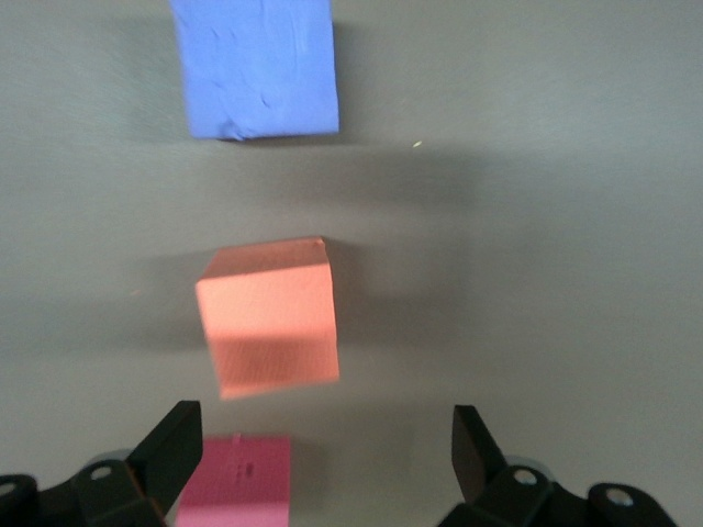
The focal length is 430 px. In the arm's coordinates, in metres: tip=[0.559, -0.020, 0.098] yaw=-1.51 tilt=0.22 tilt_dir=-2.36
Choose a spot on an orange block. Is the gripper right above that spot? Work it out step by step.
Orange block: at (268, 318)
Going straight down, the gripper lands at: (320, 377)
Gap right in the image ≈ -0.022 m
Gap up in the image ≈ 0.032 m
Image right, in the arm's axes = (cos(yaw), sin(yaw)) = (cos(-1.51), sin(-1.51)) = (0.061, -0.998)
Image up, in the arm's axes = (-sin(yaw), cos(yaw)) = (0.998, 0.061)
Move = gap right × image right + gap up × image up = -0.022 × (0.061, -0.998) + 0.032 × (0.998, 0.061) = (0.031, 0.024) m
Target = tip + move = (0.559, -0.020) + (0.031, 0.024) = (0.590, 0.004) m
Distance to move = √(0.031² + 0.024²) = 0.039 m
Lined up (within 0.02 m)? 0.039 ≥ 0.02, so no
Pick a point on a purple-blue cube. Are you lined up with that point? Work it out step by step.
Purple-blue cube: at (264, 67)
Going straight down, the gripper lands at: (320, 377)
Gap right in the image ≈ -0.018 m
Gap up in the image ≈ 0.138 m
Image right, in the arm's axes = (cos(yaw), sin(yaw)) = (cos(-1.51), sin(-1.51)) = (0.061, -0.998)
Image up, in the arm's axes = (-sin(yaw), cos(yaw)) = (0.998, 0.061)
Move = gap right × image right + gap up × image up = -0.018 × (0.061, -0.998) + 0.138 × (0.998, 0.061) = (0.137, 0.026) m
Target = tip + move = (0.559, -0.020) + (0.137, 0.026) = (0.696, 0.006) m
Distance to move = √(0.137² + 0.026²) = 0.139 m
Lined up (within 0.02 m)? 0.139 ≥ 0.02, so no
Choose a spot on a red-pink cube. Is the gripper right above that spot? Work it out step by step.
Red-pink cube: at (233, 480)
Going straight down, the gripper lands at: (320, 377)
Gap right in the image ≈ -0.052 m
Gap up in the image ≈ -0.081 m
Image right, in the arm's axes = (cos(yaw), sin(yaw)) = (cos(-1.51), sin(-1.51)) = (0.061, -0.998)
Image up, in the arm's axes = (-sin(yaw), cos(yaw)) = (0.998, 0.061)
Move = gap right × image right + gap up × image up = -0.052 × (0.061, -0.998) + (-0.081) × (0.998, 0.061) = (-0.084, 0.047) m
Target = tip + move = (0.559, -0.020) + (-0.084, 0.047) = (0.475, 0.027) m
Distance to move = √((-0.084)² + 0.047²) = 0.096 m
Lined up (within 0.02 m)? 0.096 ≥ 0.02, so no
